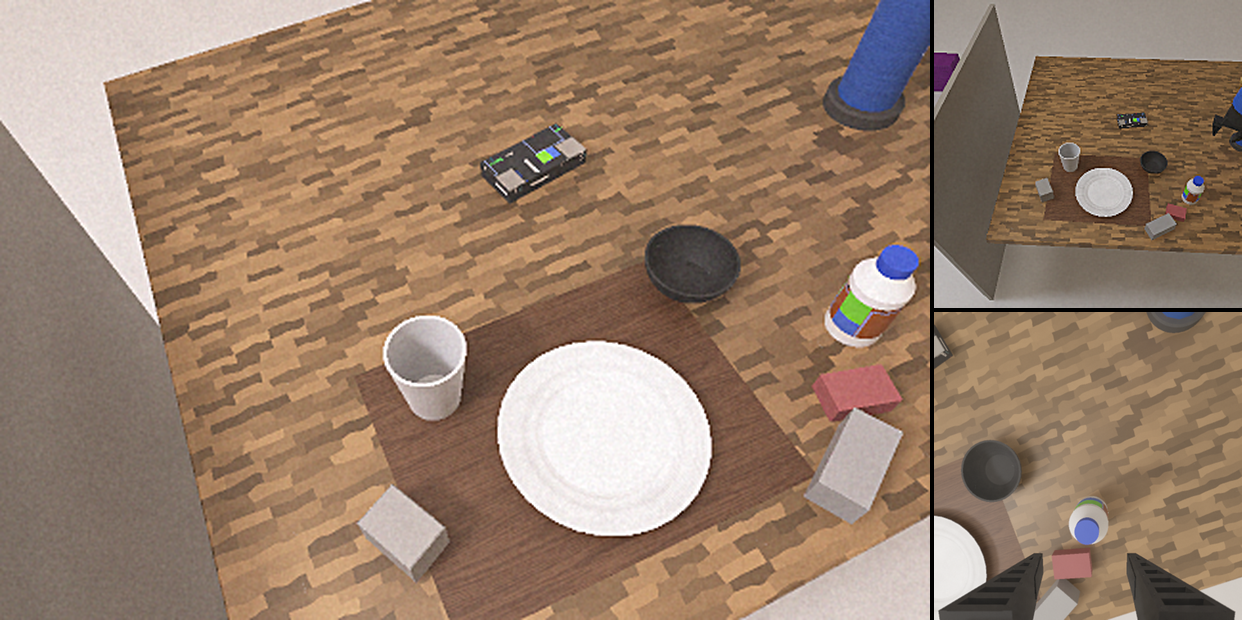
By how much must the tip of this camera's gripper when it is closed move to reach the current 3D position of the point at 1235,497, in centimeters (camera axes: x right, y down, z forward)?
(22.6, -0.5, 25.5)

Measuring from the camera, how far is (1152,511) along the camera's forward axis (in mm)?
404

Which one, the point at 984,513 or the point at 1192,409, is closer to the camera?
the point at 1192,409

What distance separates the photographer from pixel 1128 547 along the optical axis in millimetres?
410

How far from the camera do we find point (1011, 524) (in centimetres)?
42.2

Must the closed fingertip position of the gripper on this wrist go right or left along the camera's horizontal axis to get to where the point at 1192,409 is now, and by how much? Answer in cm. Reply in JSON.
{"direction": "right", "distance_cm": 16.0}

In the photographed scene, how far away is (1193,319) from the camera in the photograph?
1.202 feet

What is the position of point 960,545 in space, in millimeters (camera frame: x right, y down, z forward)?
(-217, 135, 423)

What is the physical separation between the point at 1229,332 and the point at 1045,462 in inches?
13.39

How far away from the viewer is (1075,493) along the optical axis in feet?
1.351

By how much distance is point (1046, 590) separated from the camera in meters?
0.423

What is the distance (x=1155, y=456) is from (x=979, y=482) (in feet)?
0.937

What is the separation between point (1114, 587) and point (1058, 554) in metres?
0.107

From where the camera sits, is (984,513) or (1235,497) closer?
(1235,497)

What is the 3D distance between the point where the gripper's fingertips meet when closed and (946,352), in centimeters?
41.6

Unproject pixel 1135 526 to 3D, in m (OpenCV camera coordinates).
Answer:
(0.076, 0.097, 0.407)

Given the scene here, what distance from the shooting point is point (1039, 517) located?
1.372ft

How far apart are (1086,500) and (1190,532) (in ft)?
0.566

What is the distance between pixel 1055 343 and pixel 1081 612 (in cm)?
44.2

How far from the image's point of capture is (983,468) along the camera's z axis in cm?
41.5

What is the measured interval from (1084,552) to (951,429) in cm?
30.1

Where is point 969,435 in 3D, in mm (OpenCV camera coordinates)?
(-199, -51, 420)

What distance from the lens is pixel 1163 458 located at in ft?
1.308

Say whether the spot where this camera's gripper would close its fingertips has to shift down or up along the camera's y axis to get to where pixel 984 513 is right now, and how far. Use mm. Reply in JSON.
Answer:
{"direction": "down", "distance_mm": 27}
